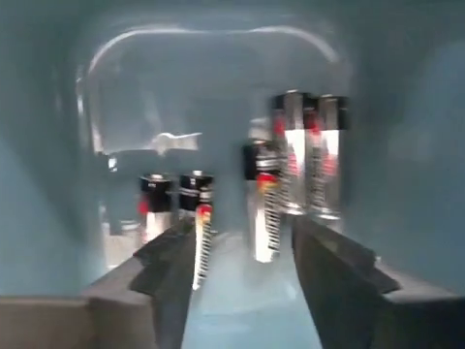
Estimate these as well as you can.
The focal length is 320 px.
**Operator question: is the silver-and-black battery at (156, 184) to the gripper's left in this view? Reply YES or NO.**
YES

**How far forward is the silvery battery at (262, 164), measured from the fingertips along where the gripper points? Measure in inches. A rough figure will do.**
1 in

**Up or down, in the image from the gripper's camera, to point the fingers at the silvery battery at (262, 164)?**
Up

**Moving forward 2 in along where it's aimed, does the hand stay short of the silver-and-black battery at (156, 184)? Reply YES or NO.**
NO

